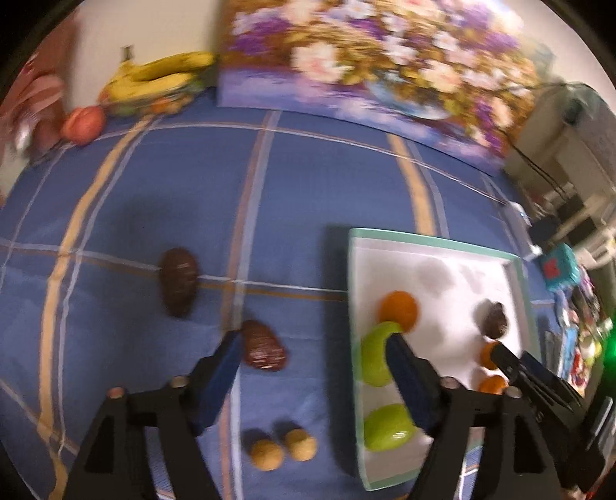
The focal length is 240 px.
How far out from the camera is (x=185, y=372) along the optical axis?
6.25 inches

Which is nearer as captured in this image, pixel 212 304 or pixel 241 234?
pixel 212 304

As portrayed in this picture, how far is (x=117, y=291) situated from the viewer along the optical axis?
167mm

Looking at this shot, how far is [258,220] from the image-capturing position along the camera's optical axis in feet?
0.738

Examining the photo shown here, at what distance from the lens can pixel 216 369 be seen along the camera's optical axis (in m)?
0.081

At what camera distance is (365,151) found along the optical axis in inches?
11.97

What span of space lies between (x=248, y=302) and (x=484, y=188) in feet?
1.569

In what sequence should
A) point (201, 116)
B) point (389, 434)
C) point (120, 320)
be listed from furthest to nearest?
point (201, 116) → point (120, 320) → point (389, 434)

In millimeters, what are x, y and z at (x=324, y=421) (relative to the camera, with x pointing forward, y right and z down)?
(166, 11, 124)

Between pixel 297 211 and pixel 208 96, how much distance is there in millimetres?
315

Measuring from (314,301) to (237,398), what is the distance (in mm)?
106

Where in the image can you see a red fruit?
[83,122]

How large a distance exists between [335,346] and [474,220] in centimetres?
30.0

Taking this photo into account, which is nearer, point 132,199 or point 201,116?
point 132,199

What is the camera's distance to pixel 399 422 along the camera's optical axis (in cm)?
14.2

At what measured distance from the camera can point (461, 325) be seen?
22.5cm

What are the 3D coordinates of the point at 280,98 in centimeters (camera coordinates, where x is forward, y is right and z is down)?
(29.8, -4.9, -27.1)

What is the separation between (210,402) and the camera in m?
0.071
